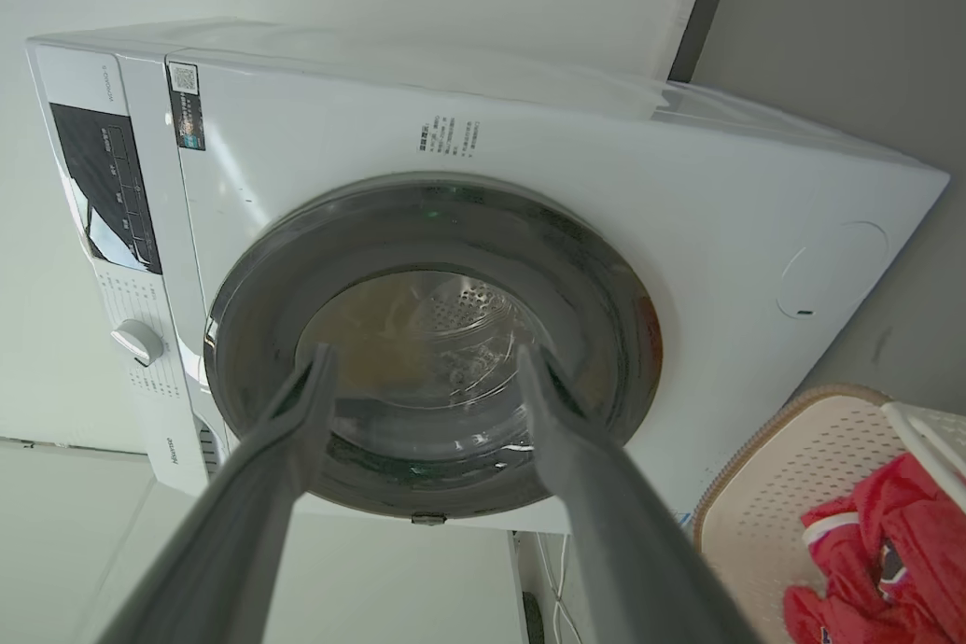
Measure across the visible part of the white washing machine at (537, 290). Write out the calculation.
Physical size ≈ 82.5 cm
Edge pixels: (85, 248), (847, 319)
Size in the image = √((847 − 85)² + (319 − 248)²) = 765 px
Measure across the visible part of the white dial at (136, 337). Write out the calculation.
Physical size ≈ 5.3 cm
Edge pixels: (122, 323), (157, 358)
Size in the image = √((157 − 122)² + (358 − 323)²) = 49 px
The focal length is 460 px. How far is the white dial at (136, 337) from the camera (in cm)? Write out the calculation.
Depth = focal length × physical size ÷ size in the image = 460 × 5.3 ÷ 49 = 49.8 cm
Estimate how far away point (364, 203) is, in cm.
37.1
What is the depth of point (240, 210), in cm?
42.6
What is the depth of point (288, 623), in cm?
119.3
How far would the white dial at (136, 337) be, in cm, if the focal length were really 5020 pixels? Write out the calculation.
Depth = focal length × physical size ÷ size in the image = 5020 × 5.3 ÷ 49 = 543.0 cm
